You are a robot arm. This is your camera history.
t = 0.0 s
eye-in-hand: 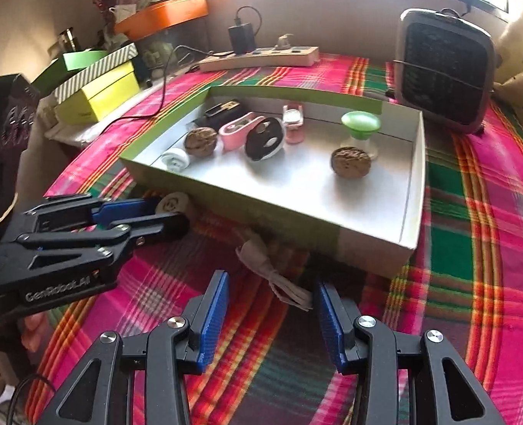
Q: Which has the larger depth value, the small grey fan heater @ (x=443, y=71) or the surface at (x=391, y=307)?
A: small grey fan heater @ (x=443, y=71)
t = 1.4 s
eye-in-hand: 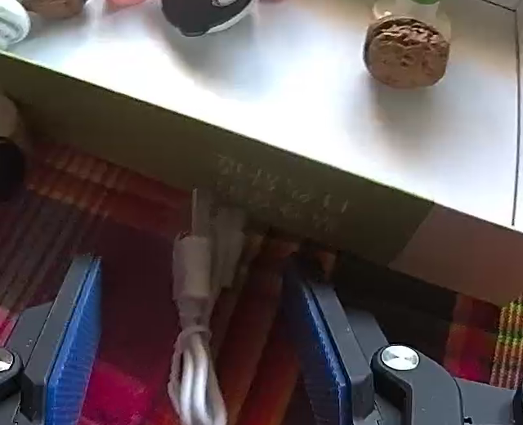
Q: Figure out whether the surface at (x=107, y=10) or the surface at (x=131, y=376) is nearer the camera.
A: surface at (x=131, y=376)
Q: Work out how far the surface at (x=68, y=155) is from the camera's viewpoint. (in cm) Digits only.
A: 14.7
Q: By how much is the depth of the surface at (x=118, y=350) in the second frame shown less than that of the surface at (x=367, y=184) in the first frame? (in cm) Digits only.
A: 4.2
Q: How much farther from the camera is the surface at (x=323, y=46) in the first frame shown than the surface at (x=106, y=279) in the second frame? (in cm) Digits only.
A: 33.1
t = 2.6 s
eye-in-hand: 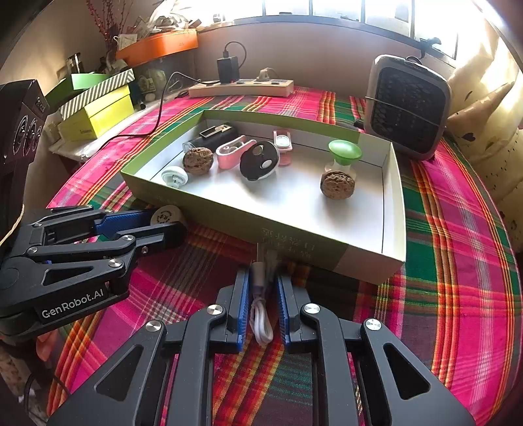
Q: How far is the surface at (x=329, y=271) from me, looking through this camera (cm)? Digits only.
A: 12.7
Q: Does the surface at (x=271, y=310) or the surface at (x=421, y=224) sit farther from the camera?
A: surface at (x=421, y=224)
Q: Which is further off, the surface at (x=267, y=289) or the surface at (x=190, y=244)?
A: surface at (x=190, y=244)
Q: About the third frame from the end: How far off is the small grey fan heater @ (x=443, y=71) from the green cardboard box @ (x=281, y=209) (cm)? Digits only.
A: 22.7
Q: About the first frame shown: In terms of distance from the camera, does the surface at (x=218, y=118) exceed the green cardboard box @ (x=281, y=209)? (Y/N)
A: Y
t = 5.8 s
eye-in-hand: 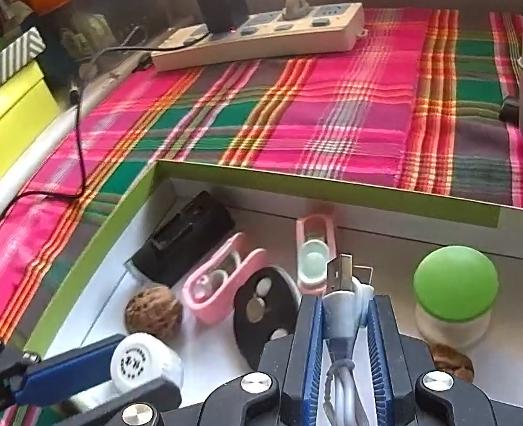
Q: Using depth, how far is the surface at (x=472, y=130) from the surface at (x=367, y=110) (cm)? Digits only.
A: 7.8
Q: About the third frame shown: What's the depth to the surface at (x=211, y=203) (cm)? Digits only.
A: 12.3
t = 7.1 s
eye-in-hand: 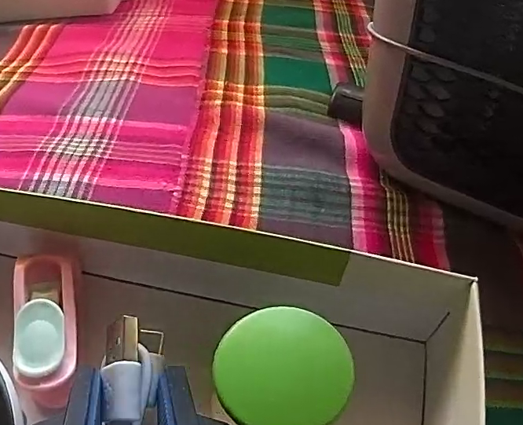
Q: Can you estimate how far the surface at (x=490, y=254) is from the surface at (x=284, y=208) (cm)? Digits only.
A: 8.7
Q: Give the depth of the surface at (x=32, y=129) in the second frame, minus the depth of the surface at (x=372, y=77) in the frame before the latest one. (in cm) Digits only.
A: -15.0
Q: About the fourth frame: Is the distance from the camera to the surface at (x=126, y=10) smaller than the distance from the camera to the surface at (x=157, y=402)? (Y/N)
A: N
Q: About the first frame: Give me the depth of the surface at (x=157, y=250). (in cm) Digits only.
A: 16.0
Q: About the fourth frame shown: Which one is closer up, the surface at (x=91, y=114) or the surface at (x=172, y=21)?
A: surface at (x=91, y=114)
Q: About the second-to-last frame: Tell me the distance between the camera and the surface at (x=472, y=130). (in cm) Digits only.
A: 22.0
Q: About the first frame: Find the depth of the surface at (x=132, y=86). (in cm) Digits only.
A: 46.4
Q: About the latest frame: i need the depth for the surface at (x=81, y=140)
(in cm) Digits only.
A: 20.2
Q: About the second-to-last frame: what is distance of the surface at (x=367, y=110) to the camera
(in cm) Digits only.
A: 26.6
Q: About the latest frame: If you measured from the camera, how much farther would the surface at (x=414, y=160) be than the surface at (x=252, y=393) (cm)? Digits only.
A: 7.7
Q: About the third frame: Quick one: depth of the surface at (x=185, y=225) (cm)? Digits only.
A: 14.5
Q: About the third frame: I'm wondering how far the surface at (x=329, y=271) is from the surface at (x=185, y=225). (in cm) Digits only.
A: 10.8
